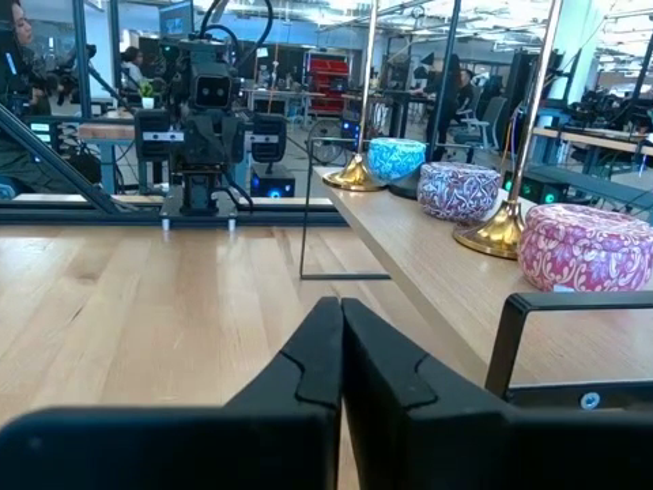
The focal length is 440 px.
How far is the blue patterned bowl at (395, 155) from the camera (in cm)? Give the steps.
Actual size ≈ 5.7 cm
Opposite edges: (367, 159), (423, 159)
Size in the image = 423 - 367 = 56 px
Depth = focal length * actual size / size in the image = 440 * 5.7 / 56 = 44.8 cm
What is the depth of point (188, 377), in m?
0.38
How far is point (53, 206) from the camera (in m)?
0.72
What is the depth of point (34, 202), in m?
0.74
